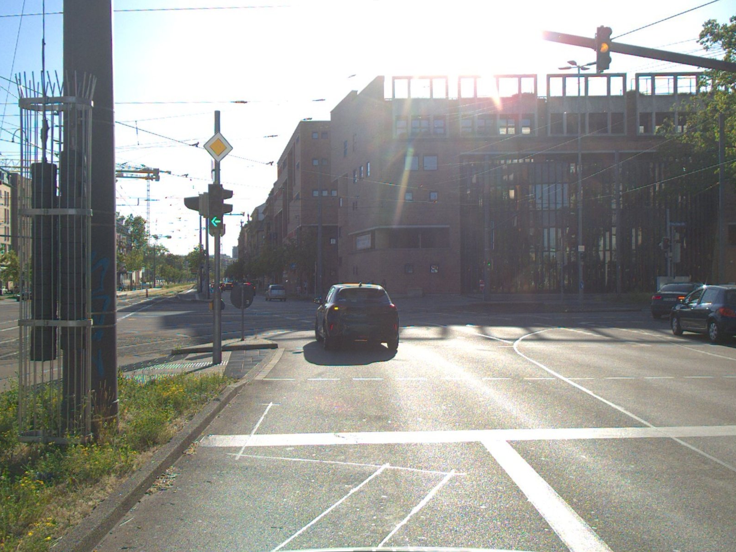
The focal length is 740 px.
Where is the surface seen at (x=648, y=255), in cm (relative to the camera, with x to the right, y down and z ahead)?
(2555, -181, 6746)

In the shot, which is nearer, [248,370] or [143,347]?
[248,370]

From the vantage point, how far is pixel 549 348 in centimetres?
1714

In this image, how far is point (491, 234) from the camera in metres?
62.5

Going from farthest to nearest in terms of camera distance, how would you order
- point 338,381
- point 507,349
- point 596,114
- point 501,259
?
point 596,114
point 501,259
point 507,349
point 338,381

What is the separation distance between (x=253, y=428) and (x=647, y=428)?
412 centimetres

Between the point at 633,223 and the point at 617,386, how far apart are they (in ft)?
198

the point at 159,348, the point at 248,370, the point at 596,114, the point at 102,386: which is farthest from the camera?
the point at 596,114

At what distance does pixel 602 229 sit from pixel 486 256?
1234 cm

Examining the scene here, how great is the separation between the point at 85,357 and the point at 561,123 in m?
73.6

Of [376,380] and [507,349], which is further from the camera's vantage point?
[507,349]

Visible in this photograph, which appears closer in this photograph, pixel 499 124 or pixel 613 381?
pixel 613 381

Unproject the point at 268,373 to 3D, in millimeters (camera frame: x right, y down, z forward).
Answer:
(-1601, 1503, 12018)

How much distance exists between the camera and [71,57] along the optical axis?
673cm

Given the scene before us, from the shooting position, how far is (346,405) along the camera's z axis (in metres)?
9.04

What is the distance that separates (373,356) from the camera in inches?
598

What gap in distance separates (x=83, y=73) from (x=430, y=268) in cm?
6444

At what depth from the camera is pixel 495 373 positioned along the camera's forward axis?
1222 cm

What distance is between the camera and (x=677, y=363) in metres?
13.9

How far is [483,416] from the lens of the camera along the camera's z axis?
8333 mm

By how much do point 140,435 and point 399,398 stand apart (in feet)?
12.7

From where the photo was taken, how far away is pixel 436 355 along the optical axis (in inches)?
599

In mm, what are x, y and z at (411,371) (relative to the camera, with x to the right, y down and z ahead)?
(723, 1529, 12416)
